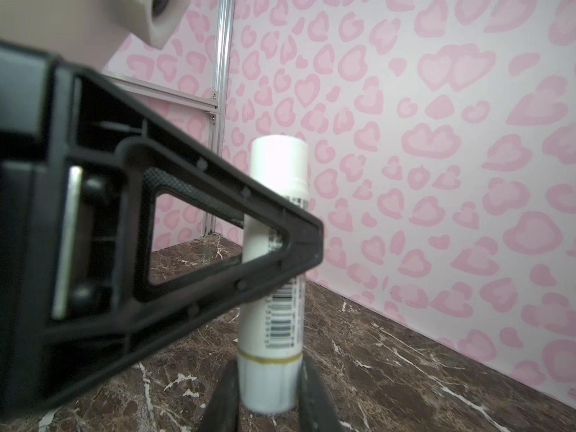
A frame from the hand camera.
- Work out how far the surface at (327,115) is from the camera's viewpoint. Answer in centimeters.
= 62.9
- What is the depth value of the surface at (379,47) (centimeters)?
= 55.7
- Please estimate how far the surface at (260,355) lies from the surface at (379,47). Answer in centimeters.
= 65.0
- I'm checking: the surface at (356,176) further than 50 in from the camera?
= nope
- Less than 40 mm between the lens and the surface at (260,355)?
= nope
